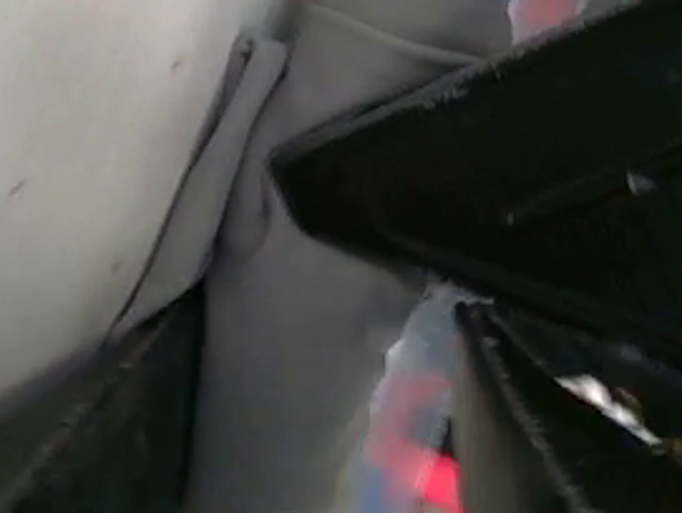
When you look at this picture and think about how far things are from the camera, which would you say is nearer, the spot at pixel column 439, row 491 or the spot at pixel column 147, row 380? Tell me briefly.
Answer:
The spot at pixel column 147, row 380.
Estimate the distance from the camera to the spot at pixel column 222, row 240. Tell me briefly.
Answer:
About 153 mm from the camera.
Is the distance from the camera to the spot at pixel column 308, row 353 smaller than the distance from the camera to the spot at pixel column 106, row 292?
Answer:
No.
Tell me if the spot at pixel column 653, row 124 is beyond 60 mm from the camera.
Answer:
Yes.
What distance is the spot at pixel column 257, row 66 from the camera at? Answer in a sentence.
Answer:
The camera is 146 mm from the spot at pixel column 257, row 66.
how far between the spot at pixel column 653, row 124 and the spot at pixel column 257, row 66
Answer in a sentence.
Answer:
It's about 58 mm.
